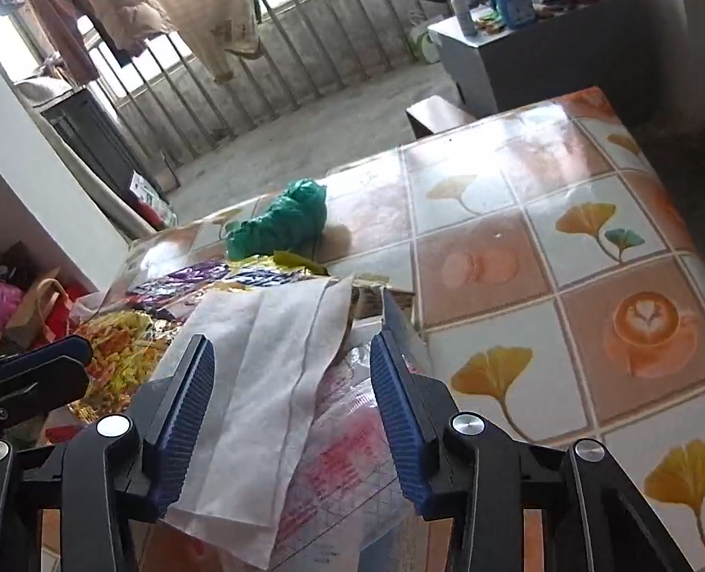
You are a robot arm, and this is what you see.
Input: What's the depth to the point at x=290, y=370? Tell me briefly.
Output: 16.6 centimetres from the camera.
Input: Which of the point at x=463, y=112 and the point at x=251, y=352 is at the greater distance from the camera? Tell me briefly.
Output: The point at x=463, y=112 is further.
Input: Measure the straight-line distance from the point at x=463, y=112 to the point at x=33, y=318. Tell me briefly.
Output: approx 144.2 centimetres
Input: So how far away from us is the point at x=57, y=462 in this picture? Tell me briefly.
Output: About 6.4 centimetres from the camera.
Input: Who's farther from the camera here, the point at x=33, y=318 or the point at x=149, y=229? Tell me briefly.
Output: the point at x=149, y=229
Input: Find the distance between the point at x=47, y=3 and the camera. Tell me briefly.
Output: Depth: 120.0 centimetres.
